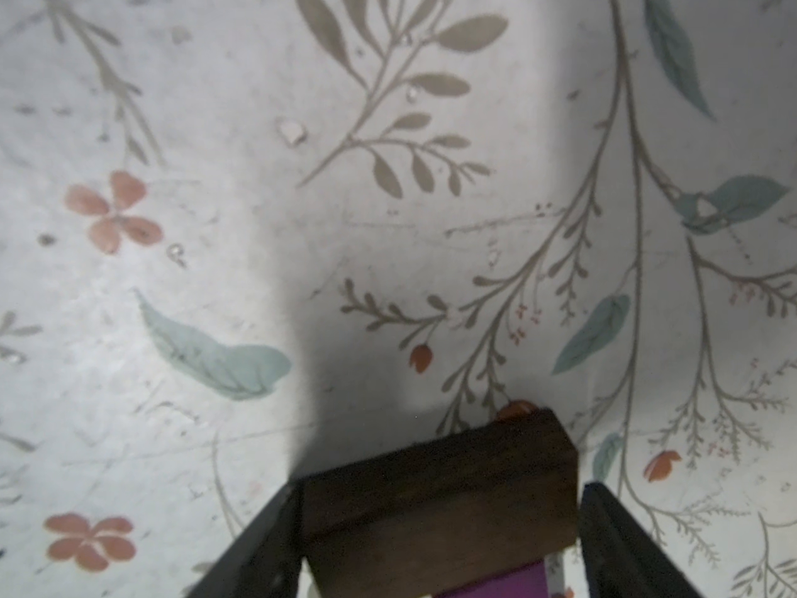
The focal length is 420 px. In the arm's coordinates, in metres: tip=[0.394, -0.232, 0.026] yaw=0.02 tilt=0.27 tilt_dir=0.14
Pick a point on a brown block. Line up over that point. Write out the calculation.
Brown block: at (423, 520)
Going straight down, the gripper lands at: (445, 504)
Offset right in the image: about -0.007 m
Offset up in the image: about 0.006 m (as if seen from straight overhead; perspective puts the point's pixel below the landing spot)
Image right, in the arm's axes = (cos(yaw), sin(yaw)) = (cos(0.02), sin(0.02)) = (1.000, 0.020)
Image up, in the arm's axes = (-sin(yaw), cos(yaw)) = (-0.020, 1.000)
Move = offset right * image right + offset up * image up = -0.007 * (1.000, 0.020) + 0.006 * (-0.020, 1.000) = (-0.007, 0.006) m
New position = tip + move = (0.394, -0.232) + (-0.007, 0.006) = (0.387, -0.226) m
Distance to move = sqrt((-0.007)^2 + 0.006^2) = 0.009 m
Lined up to begin with (within 0.02 m)? 0.009 < 0.02, so yes
